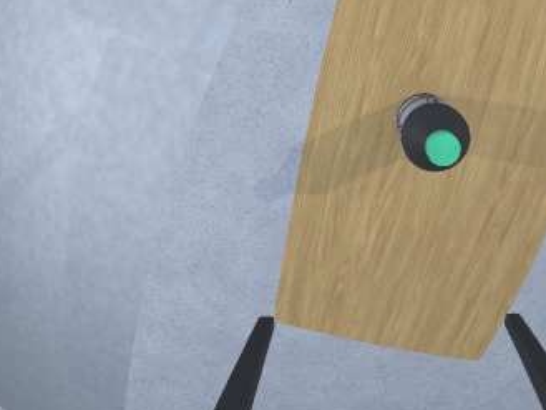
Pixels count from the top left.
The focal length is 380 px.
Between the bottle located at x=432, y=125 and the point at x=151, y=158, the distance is 1.30 meters.
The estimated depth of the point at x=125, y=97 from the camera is 1.39 meters.
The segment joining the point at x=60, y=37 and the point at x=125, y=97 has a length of 0.45 meters.
